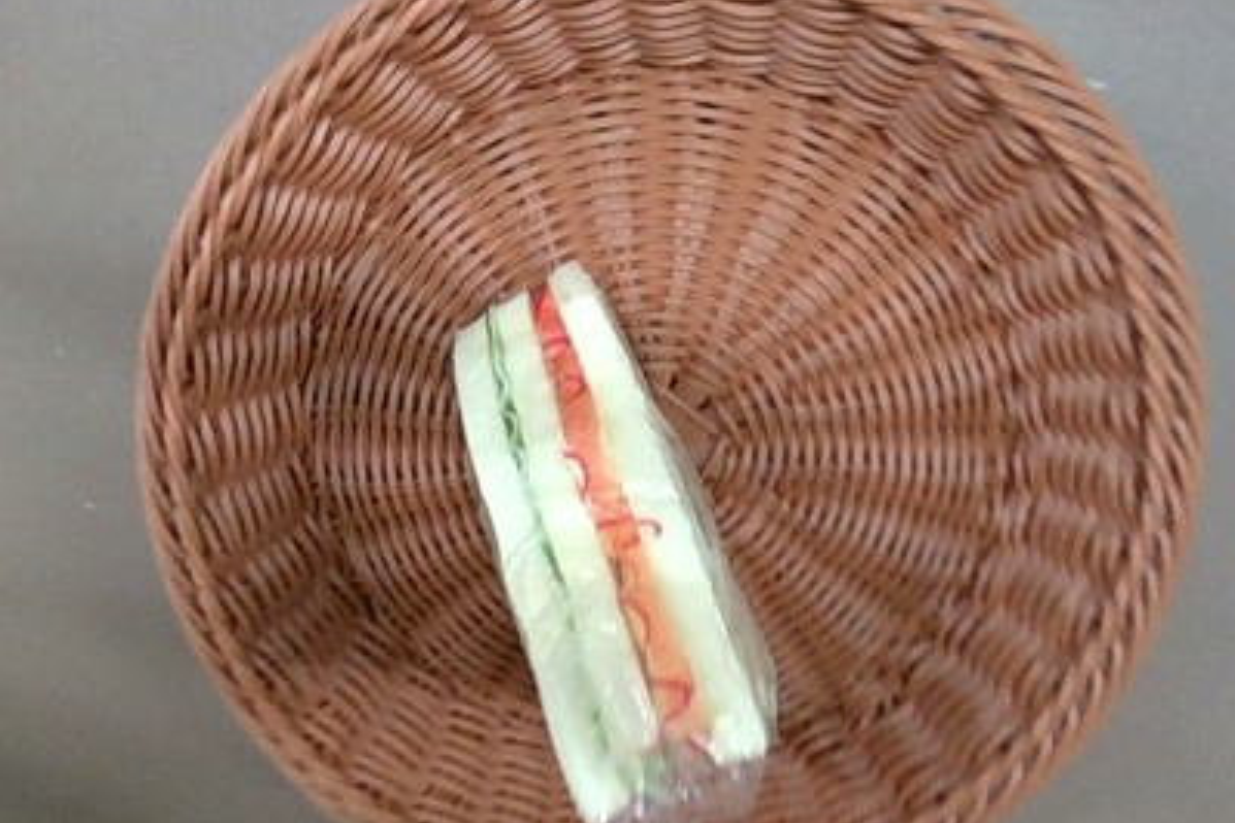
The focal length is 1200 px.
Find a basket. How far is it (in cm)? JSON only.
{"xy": [914, 180], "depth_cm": 34.8}
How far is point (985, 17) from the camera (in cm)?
29.4
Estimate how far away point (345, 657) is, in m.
0.386
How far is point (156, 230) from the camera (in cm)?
37.7
